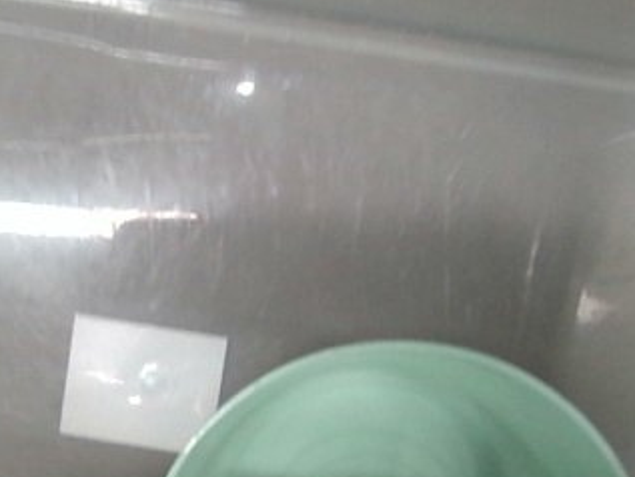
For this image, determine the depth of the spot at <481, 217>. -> The camera's distance to the spot at <481, 217> comes out to 9.0 inches.
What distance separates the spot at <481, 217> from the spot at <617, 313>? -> A straight line from the spot at <481, 217> to the spot at <617, 313> would be 1.9 inches long.
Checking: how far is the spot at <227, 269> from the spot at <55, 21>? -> In the real scene, the spot at <227, 269> and the spot at <55, 21> are separated by 3.3 inches, point to point.
